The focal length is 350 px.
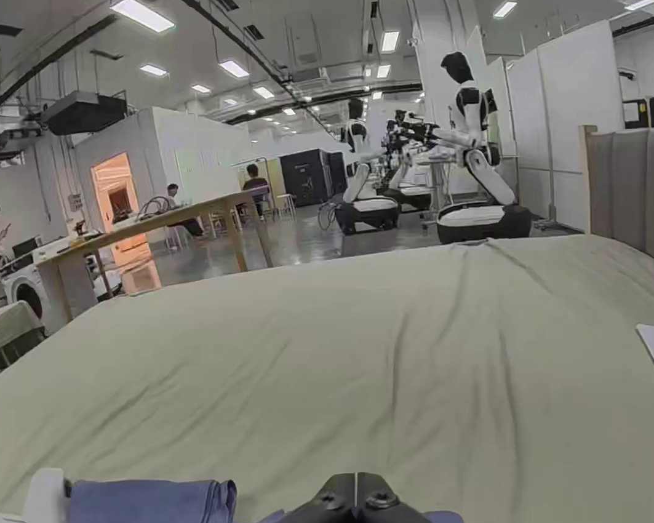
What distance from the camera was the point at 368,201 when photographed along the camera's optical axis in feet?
12.793

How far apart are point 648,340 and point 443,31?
629.9 cm

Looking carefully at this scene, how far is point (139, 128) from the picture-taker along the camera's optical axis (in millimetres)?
6499

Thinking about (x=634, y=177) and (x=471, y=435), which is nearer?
(x=471, y=435)

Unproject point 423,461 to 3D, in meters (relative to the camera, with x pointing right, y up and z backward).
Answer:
(0.093, -0.192, -0.290)

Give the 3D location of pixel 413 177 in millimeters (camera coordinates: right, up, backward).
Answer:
(1263, 1285, -5068)

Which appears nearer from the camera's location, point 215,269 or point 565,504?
point 565,504

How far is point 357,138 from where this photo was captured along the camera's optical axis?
372.8 centimetres

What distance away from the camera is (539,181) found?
3.110 m

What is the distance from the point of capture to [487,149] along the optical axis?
92.73 inches

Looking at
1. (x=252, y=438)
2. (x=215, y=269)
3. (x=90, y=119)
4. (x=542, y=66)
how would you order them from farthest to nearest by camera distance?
1. (x=90, y=119)
2. (x=215, y=269)
3. (x=542, y=66)
4. (x=252, y=438)

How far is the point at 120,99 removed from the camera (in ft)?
20.846

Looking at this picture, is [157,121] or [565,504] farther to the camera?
[157,121]

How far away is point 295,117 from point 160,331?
794.2 centimetres

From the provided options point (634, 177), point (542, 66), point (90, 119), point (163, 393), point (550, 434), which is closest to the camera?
point (550, 434)

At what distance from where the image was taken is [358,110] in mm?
3803

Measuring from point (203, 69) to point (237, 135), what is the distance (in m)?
1.892

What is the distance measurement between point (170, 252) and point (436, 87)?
18.662ft

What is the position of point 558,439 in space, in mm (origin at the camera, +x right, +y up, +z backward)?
(234, -170, -266)

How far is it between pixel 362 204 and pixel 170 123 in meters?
5.503

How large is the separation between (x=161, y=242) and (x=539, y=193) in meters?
6.878

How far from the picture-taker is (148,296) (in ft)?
4.106

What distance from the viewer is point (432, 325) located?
0.566m
